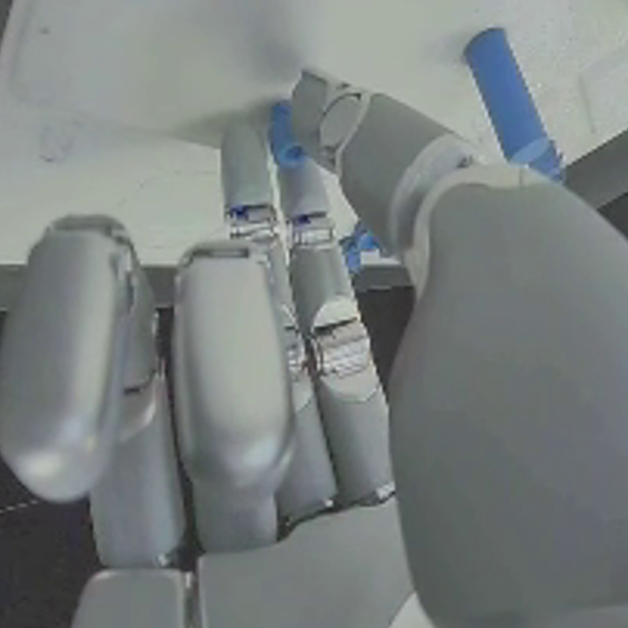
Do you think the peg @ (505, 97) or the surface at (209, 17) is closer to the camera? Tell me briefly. The surface at (209, 17), it seems.
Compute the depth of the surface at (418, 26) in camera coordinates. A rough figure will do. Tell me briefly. 5 inches, roughly.
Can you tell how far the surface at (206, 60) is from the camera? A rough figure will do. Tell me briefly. Roughly 4 inches.
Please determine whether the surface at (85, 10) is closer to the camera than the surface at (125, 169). yes
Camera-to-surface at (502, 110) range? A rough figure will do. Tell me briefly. 5 inches from the camera.
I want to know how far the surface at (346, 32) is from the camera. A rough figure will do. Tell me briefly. About 5 inches.
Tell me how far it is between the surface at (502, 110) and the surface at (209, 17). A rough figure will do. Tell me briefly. Around 4 inches.
